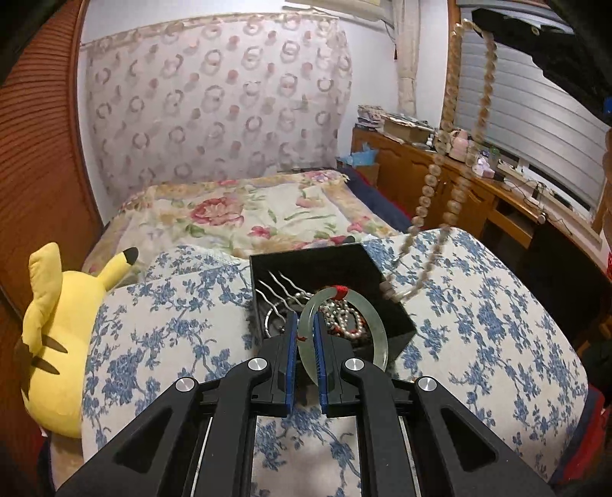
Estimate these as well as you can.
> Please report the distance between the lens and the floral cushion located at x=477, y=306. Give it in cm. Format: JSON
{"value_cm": 27.0}
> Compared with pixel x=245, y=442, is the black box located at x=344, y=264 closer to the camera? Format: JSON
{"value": false}
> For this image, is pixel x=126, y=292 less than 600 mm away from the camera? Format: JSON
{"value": true}
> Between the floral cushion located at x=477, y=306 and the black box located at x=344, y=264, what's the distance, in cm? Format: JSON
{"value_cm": 21.4}
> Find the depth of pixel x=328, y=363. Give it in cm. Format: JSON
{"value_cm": 7.9}
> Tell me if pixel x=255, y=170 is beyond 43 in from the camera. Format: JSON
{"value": true}
